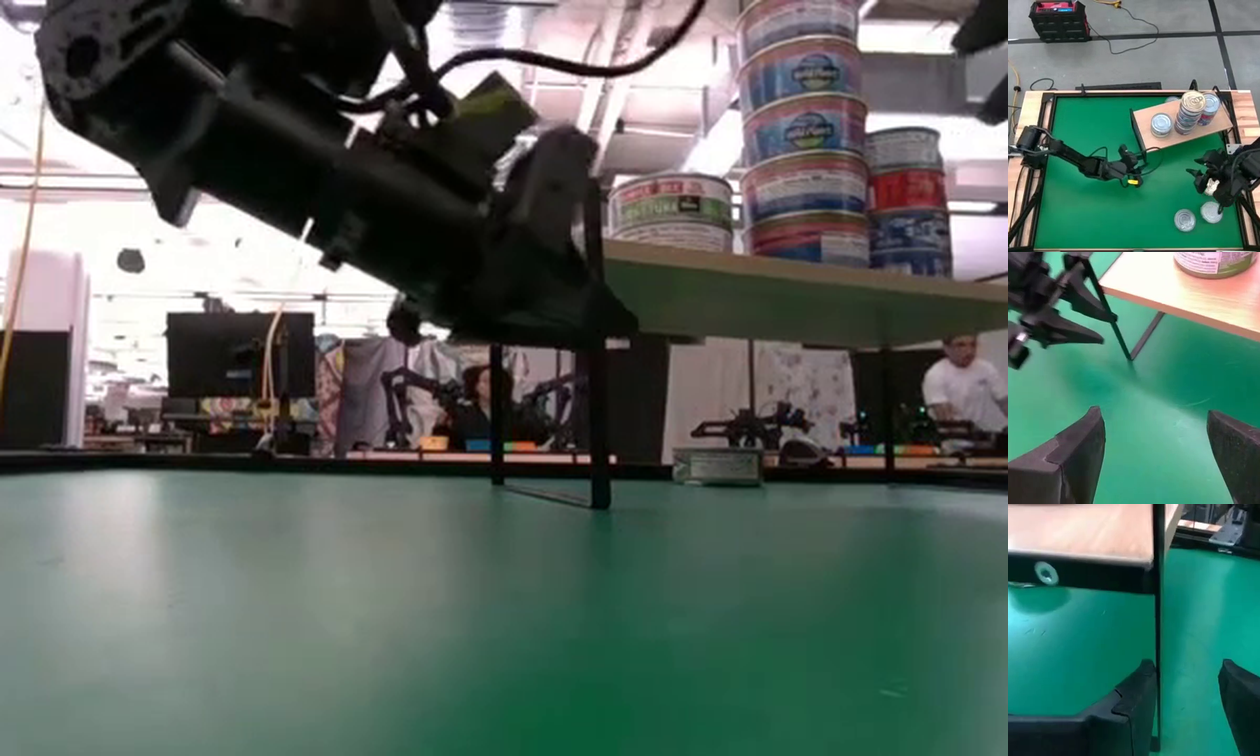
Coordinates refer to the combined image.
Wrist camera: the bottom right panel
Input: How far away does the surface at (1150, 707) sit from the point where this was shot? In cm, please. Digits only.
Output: 8.3
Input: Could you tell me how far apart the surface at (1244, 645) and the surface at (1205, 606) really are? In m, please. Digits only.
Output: 0.083
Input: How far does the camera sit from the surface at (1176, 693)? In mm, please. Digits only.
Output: 204
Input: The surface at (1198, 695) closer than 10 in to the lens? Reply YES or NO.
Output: YES
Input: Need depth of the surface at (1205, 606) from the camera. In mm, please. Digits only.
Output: 302
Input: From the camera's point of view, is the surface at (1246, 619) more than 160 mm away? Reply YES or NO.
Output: YES
